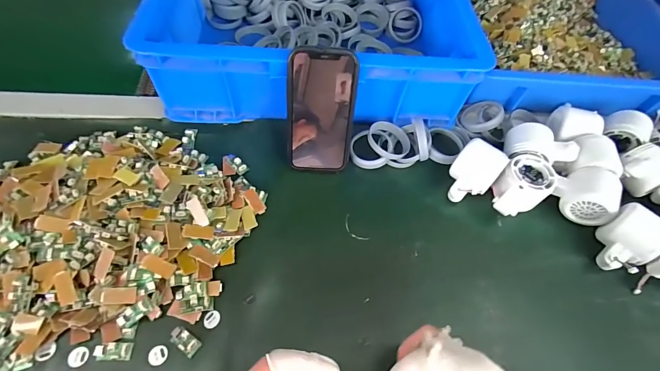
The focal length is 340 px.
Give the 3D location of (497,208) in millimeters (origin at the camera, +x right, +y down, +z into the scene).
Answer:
(204, 28, 409)

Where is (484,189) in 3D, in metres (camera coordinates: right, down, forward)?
(0.192, 0.005, 0.420)

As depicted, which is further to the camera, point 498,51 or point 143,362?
point 498,51

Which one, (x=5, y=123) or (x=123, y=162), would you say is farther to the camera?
(x=5, y=123)

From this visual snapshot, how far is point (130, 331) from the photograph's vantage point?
0.33 metres

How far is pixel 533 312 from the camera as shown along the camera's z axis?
385 millimetres

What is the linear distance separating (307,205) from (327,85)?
0.14 meters

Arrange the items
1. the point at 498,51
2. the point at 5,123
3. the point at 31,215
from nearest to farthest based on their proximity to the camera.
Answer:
the point at 31,215, the point at 5,123, the point at 498,51

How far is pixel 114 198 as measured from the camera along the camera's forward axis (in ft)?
1.23

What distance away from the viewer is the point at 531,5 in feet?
2.07

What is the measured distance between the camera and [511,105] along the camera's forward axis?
0.52 metres

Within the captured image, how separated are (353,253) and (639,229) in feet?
1.06

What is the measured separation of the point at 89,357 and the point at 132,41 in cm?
32.4

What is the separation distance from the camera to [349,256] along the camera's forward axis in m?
0.40

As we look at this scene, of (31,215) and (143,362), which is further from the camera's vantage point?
(31,215)

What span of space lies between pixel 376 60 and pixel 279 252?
0.806ft

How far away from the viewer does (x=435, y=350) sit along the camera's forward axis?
23.4 cm

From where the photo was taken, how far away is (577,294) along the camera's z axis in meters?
0.39

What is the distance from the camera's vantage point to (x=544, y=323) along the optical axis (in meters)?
0.38

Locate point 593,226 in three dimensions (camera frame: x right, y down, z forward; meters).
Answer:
(0.326, 0.051, 0.414)

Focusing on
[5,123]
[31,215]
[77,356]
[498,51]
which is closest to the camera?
[77,356]

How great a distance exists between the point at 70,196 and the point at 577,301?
0.58 meters

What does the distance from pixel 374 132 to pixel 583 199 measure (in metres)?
0.27
